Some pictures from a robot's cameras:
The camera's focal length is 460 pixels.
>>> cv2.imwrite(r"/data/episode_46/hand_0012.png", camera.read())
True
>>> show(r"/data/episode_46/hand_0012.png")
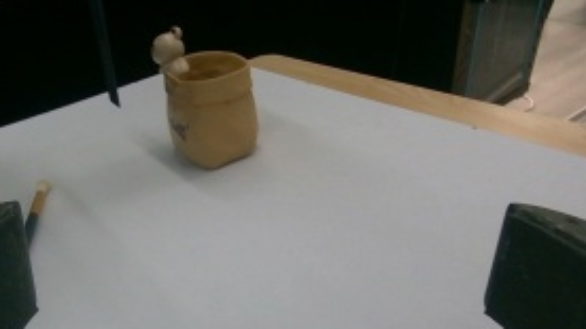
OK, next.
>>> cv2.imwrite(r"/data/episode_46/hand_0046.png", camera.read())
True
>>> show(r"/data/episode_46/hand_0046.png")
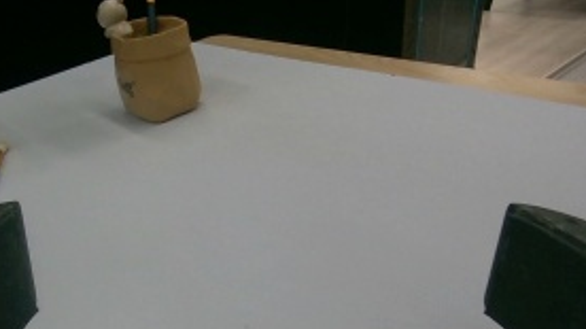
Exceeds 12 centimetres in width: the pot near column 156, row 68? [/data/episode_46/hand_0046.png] no
